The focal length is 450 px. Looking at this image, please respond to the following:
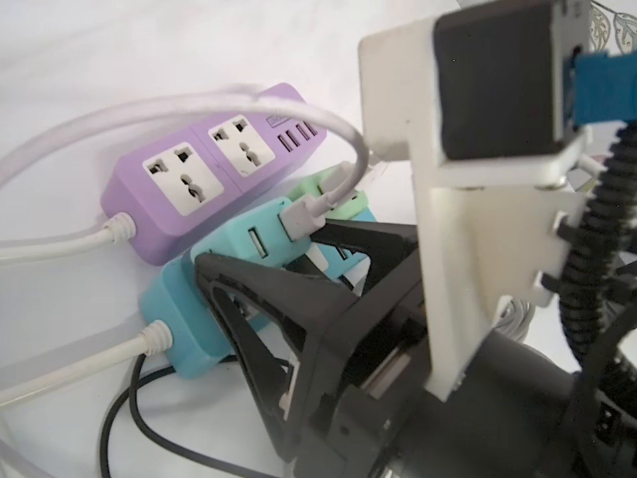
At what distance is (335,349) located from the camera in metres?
0.124

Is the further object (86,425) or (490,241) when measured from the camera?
(86,425)

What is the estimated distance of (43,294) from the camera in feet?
0.629

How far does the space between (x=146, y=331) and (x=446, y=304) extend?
0.138m

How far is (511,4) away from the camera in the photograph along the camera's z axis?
0.299ft

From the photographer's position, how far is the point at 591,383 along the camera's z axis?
0.111 metres

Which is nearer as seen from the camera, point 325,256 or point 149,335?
point 149,335

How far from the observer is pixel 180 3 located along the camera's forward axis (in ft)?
1.115

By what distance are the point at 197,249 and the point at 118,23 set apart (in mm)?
193

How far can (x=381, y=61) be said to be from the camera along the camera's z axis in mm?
102

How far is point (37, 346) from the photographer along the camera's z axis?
18.1 centimetres

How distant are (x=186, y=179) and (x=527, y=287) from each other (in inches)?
6.72

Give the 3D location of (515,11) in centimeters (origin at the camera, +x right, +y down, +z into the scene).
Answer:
(3.6, -3.9, 8.9)

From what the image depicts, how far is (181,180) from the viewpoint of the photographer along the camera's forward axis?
22.6 cm

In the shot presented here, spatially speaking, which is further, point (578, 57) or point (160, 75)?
point (160, 75)

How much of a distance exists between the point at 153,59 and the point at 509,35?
26.5 cm

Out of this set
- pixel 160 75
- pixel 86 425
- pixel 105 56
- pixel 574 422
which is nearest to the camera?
pixel 574 422

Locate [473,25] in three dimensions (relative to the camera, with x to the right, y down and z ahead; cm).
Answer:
(3.0, -3.9, 9.3)

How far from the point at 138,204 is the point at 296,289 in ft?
0.339

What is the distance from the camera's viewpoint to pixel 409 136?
102mm

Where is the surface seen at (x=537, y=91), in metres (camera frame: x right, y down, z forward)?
(0.041, -0.026, 0.091)

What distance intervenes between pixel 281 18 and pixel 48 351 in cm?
33.5

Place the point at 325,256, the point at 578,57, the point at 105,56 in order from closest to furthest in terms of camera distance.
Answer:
the point at 578,57 < the point at 325,256 < the point at 105,56
